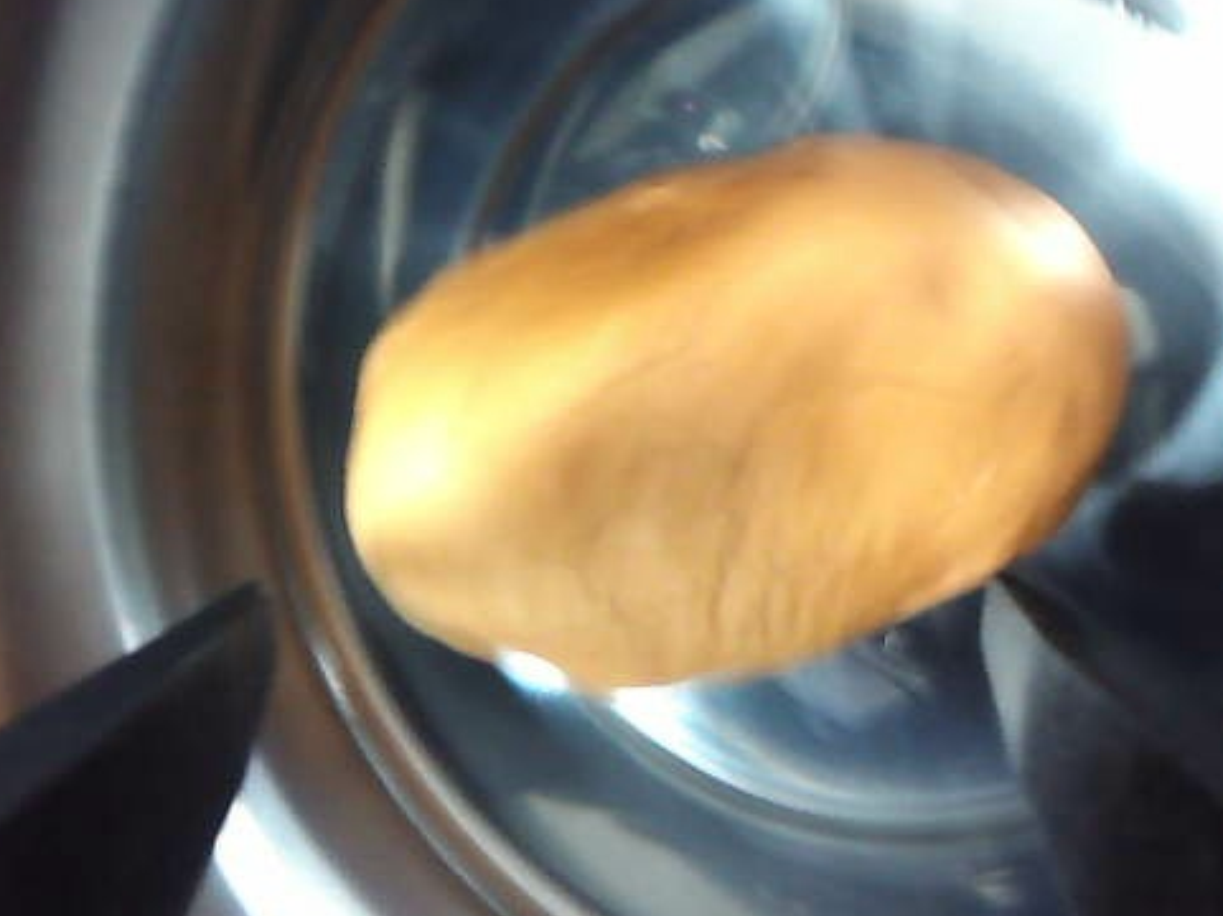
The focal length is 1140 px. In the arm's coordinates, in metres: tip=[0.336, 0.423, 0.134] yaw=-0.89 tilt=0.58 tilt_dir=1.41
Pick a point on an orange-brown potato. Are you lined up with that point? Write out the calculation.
Orange-brown potato: pixel (751, 410)
Going straight down, the gripper lands at: (640, 618)
Offset right in the image ≈ 0.015 m
Offset up in the image ≈ 0.023 m
Image right, in the arm's axes = (cos(yaw), sin(yaw)) = (cos(-0.89), sin(-0.89)) = (0.629, -0.777)
Image up, in the arm's axes = (-sin(yaw), cos(yaw)) = (0.777, 0.629)
Move = offset right × image right + offset up × image up = 0.015 × (0.629, -0.777) + 0.023 × (0.777, 0.629) = (0.027, 0.003) m
Goal = tip + move = (0.336, 0.423) + (0.027, 0.003) = (0.363, 0.426) m
Length of the move = √(0.027² + 0.003²) = 0.027 m
Lined up (within 0.02 m)? 0.027 ≥ 0.02, so no
